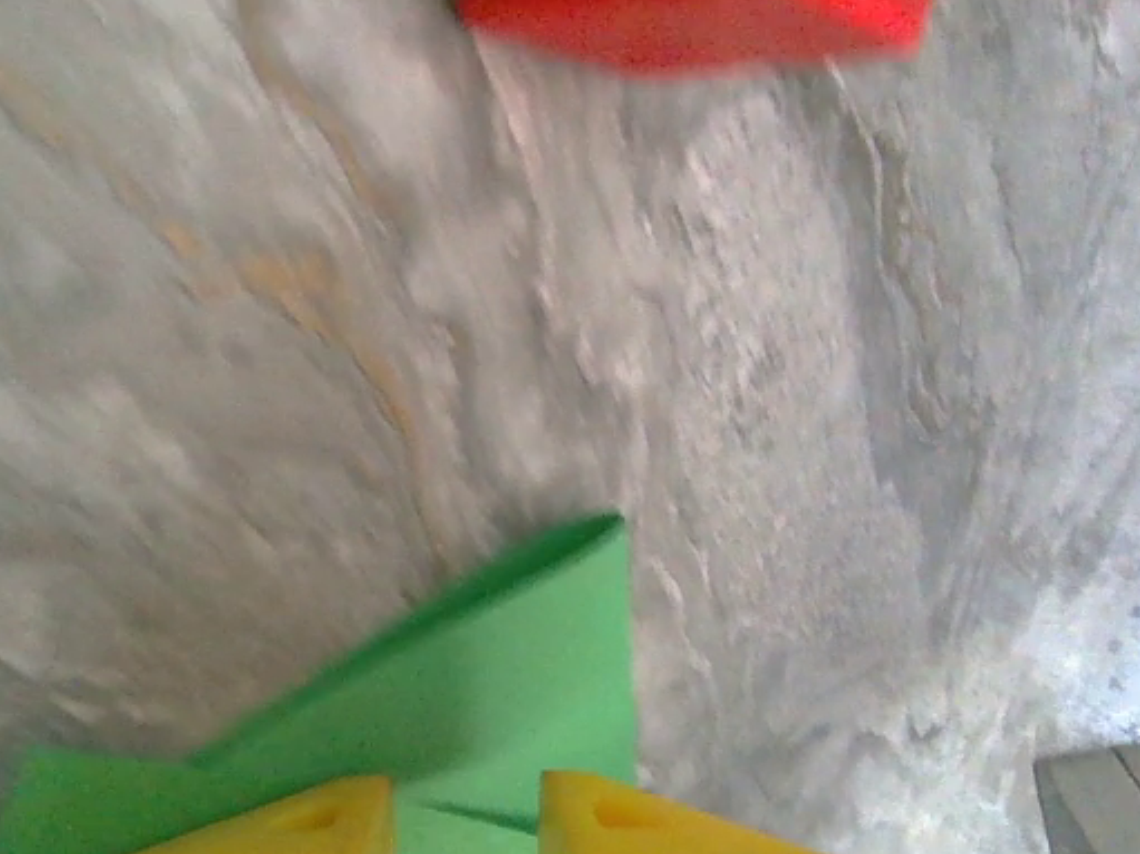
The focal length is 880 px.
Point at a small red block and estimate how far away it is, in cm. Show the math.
Location: (632, 12)
Edge pixels: (462, 14), (926, 14)
Apparent size = 926 − 462 = 464 px
True size ≈ 3.9 cm
Distance from the camera = focal length × true size / apparent size = 880 × 3.9 / 464 = 7.4 cm
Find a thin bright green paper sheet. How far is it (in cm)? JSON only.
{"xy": [498, 685], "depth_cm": 9.8}
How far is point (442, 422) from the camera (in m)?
0.09
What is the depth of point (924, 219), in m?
0.16
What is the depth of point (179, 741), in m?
0.07
